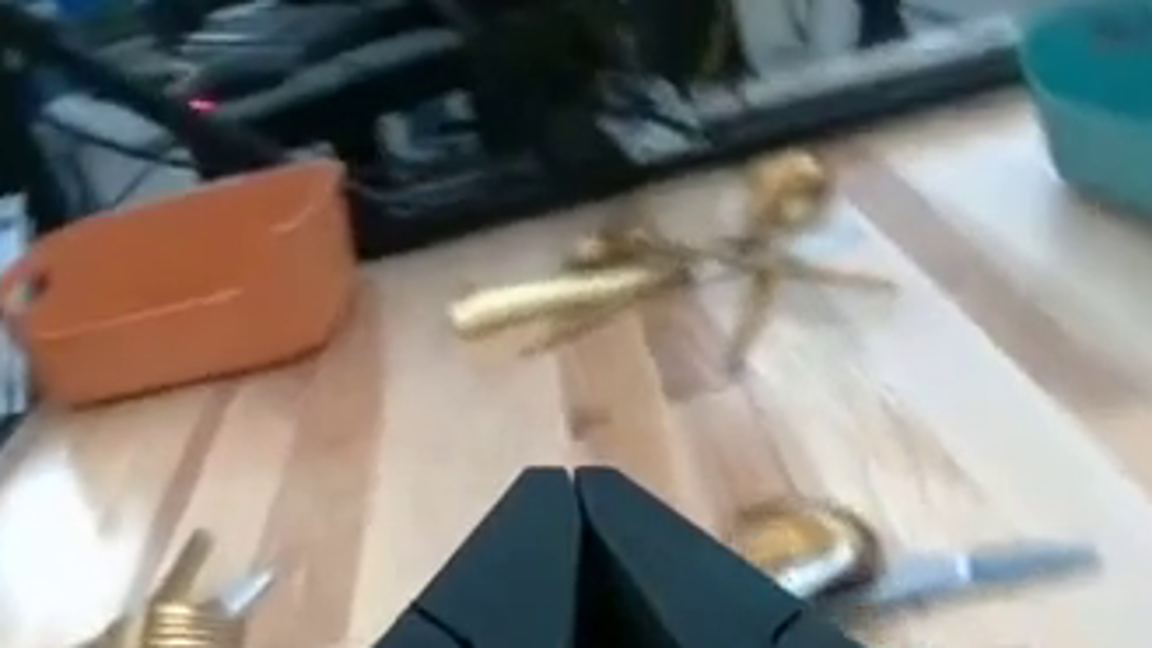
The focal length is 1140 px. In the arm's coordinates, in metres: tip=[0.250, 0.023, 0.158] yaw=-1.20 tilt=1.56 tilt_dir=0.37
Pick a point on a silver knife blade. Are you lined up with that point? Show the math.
Silver knife blade: pixel (929, 576)
Where the gripper would land if lowered straight down: below the picture
Gap right in the picture ≈ 0.083 m
Gap up in the picture ≈ 0.200 m
Picture right, in the arm's axes = (cos(yaw), sin(yaw)) = (cos(-1.20), sin(-1.20)) = (0.362, -0.932)
Picture up, in the arm's axes = (-sin(yaw), cos(yaw)) = (0.932, 0.362)
Move = gap right * picture right + gap up * picture up = 0.083 * (0.362, -0.932) + 0.200 * (0.932, 0.362) = (0.216, -0.005) m
Goal = tip + move = (0.250, 0.023) + (0.216, -0.005) = (0.466, 0.018) m
Length of the move = sqrt(0.216^2 + (-0.005)^2) = 0.216 m
Lined up (within 0.02 m)? 0.216 >= 0.02, so no
